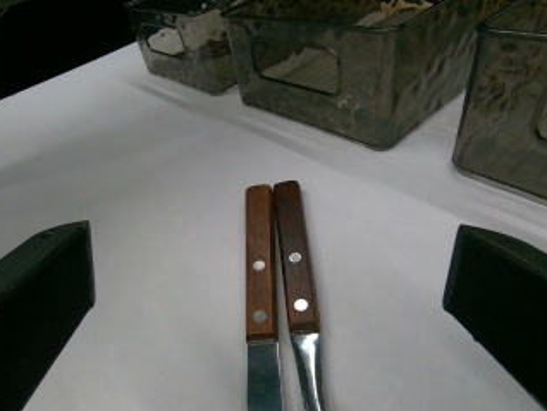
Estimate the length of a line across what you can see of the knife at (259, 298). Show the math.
Actual size: about 1.3 cm
Endpoints: (247, 299), (276, 298)
Size in the image = sqrt((276 - 247)^2 + (299 - 298)^2) = 29 px
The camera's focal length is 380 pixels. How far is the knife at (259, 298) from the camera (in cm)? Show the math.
Distance from the camera = focal length * actual size / size in the image = 380 * 1.3 / 29 = 17.0 cm
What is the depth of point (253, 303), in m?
0.165
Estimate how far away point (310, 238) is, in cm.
19.9
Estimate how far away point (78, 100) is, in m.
0.442
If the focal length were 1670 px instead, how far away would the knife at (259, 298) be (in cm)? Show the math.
Distance from the camera = focal length * actual size / size in the image = 1670 * 1.3 / 29 = 74.9 cm
